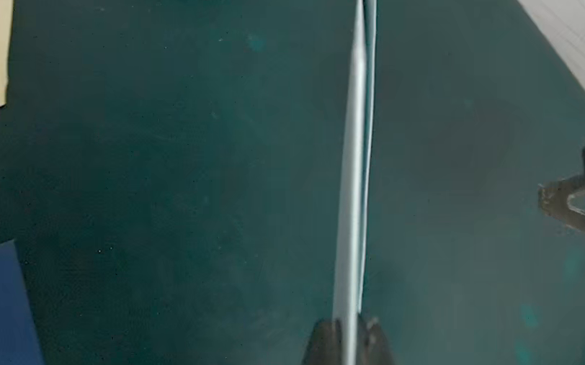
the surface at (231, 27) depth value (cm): 33.8
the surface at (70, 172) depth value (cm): 26.4
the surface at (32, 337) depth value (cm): 23.7
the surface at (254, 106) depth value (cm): 32.4
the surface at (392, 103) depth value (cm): 38.2
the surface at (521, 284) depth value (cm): 37.7
